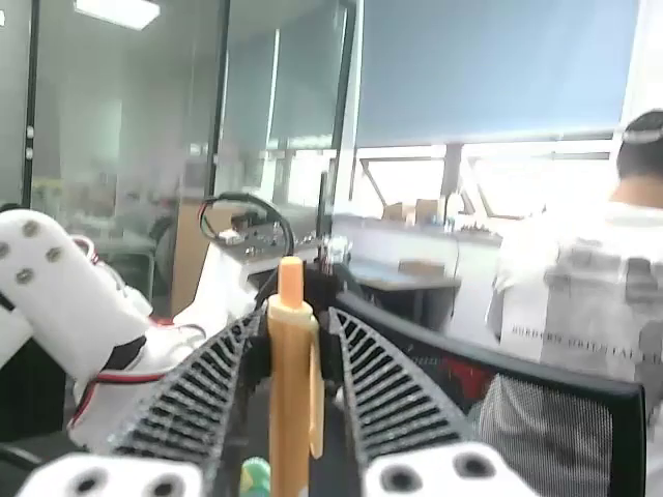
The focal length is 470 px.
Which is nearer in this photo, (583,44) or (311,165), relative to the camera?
(583,44)

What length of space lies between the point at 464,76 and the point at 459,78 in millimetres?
30

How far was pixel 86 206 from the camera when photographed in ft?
7.916

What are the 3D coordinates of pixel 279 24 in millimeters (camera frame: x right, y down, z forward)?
(-285, -1331, 2901)

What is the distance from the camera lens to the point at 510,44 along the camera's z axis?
86.63 inches

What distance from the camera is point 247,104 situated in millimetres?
2859

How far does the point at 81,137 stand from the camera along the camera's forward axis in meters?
2.375

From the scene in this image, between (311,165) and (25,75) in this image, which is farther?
(311,165)

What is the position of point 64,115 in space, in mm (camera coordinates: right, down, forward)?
(-1281, -617, 2320)

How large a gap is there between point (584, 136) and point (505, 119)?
0.363m

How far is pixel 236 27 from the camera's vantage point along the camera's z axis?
2.768m

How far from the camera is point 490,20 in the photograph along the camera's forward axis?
7.452ft

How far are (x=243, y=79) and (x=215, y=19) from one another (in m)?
0.352

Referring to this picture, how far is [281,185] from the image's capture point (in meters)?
3.018

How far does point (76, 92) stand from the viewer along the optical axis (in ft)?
7.682

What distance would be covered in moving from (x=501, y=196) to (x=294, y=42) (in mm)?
1636

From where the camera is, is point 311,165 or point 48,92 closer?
point 48,92

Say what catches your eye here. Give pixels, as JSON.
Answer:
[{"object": "pen", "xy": [291, 384]}]
